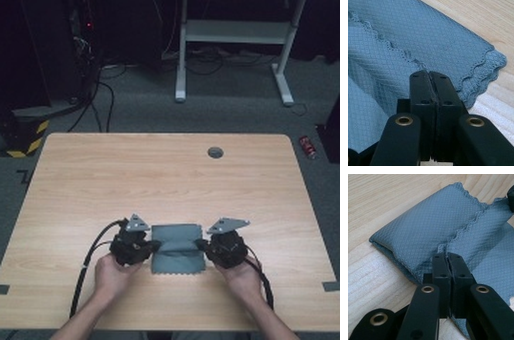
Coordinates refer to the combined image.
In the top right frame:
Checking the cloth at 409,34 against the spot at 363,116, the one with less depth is the spot at 363,116.
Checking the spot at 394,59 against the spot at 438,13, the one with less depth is the spot at 394,59.
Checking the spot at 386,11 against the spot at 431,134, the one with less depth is the spot at 431,134.
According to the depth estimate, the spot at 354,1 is 5.8 in from the camera.
